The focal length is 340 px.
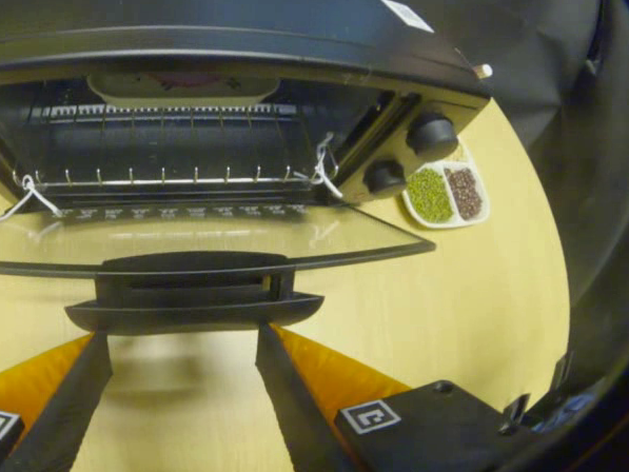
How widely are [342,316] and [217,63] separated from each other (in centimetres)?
25.0

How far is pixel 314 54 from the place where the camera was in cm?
12.8

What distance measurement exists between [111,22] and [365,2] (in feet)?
0.544

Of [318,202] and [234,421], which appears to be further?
[318,202]

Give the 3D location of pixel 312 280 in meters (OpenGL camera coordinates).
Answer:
(0.000, -0.044, -0.298)

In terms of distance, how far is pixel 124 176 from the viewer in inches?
9.50

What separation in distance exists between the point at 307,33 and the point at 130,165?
0.199 metres

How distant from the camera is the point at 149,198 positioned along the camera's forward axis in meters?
0.251

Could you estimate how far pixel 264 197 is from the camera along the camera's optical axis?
290mm

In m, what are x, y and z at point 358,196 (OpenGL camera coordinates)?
(0.041, 0.039, -0.306)

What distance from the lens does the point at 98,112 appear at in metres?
0.242

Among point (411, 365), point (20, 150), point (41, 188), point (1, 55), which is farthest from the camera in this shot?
point (411, 365)

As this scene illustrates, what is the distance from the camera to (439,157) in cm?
21.5

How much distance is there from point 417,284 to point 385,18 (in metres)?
0.269

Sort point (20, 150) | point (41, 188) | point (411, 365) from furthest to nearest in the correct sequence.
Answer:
point (411, 365) → point (41, 188) → point (20, 150)

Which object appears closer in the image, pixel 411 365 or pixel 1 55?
pixel 1 55

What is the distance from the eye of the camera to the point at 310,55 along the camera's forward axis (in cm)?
12.7

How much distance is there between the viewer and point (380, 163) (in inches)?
9.60

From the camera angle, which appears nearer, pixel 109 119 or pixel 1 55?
pixel 1 55

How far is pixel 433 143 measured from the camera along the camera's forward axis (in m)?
0.199

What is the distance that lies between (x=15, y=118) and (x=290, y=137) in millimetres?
241

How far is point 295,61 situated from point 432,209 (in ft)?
0.934

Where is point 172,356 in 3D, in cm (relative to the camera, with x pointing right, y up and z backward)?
(-9.9, -10.9, -22.9)
